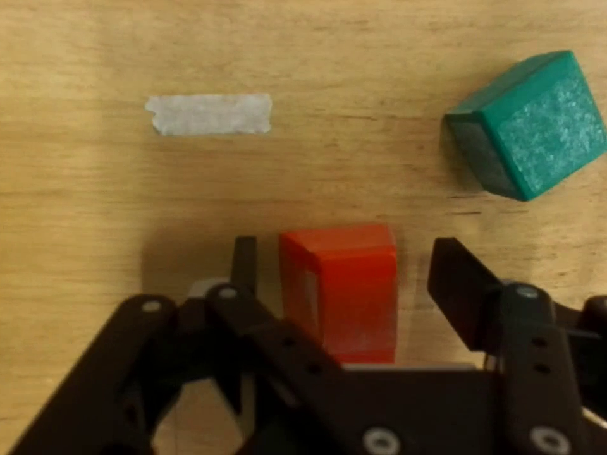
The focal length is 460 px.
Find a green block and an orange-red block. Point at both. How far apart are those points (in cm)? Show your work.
Green block: pixel (545, 130), depth ≈ 13.8 cm
Orange-red block: pixel (358, 304), depth ≈ 13.7 cm
Gap across the image ≈ 7.6 cm
Depth gap = 13.8 − 13.7 = 0.1 cm
Total distance = √(gap across the image² + depth gap²) = √(7.6² + 0.1²) = 7.6 cm
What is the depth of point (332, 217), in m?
0.164
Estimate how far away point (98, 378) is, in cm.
8.9
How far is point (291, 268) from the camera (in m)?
0.156
